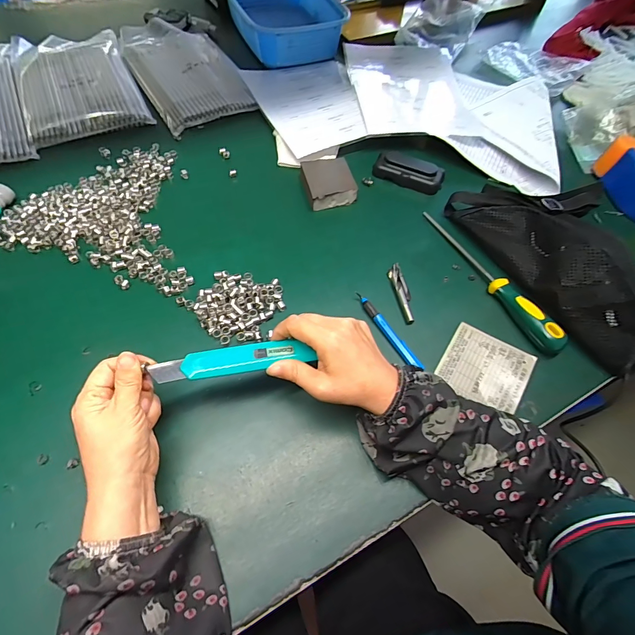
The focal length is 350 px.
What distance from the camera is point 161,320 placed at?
16.15 inches

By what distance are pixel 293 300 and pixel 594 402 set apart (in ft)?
1.271

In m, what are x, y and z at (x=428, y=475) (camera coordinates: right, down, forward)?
(0.100, 0.142, 0.316)

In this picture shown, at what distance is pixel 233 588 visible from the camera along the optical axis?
11.33 inches

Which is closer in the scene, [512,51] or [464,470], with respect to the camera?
[464,470]

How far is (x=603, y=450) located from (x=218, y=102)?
1309mm

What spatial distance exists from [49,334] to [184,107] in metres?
0.436

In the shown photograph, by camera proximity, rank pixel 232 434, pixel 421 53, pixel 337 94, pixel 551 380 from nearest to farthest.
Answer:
pixel 232 434 < pixel 551 380 < pixel 337 94 < pixel 421 53

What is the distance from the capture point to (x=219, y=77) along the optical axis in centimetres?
64.8

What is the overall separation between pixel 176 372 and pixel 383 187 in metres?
0.414

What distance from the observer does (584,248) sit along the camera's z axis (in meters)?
0.401

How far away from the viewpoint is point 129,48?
688 millimetres

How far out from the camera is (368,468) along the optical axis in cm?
33.9

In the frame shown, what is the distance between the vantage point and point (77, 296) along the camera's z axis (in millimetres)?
416

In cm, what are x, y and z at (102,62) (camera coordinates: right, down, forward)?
(-40.1, -47.4, 65.0)

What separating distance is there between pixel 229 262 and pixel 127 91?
0.421 m

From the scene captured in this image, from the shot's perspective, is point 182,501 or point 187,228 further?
point 187,228

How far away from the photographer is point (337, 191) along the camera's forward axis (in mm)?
503

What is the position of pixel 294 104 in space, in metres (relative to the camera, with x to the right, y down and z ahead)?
(-0.042, -0.386, 0.633)

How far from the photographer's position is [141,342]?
0.394 metres

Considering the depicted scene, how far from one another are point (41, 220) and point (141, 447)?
1.243 feet

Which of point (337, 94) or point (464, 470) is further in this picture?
point (337, 94)

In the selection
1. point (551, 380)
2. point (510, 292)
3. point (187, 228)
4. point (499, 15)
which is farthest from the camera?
point (499, 15)
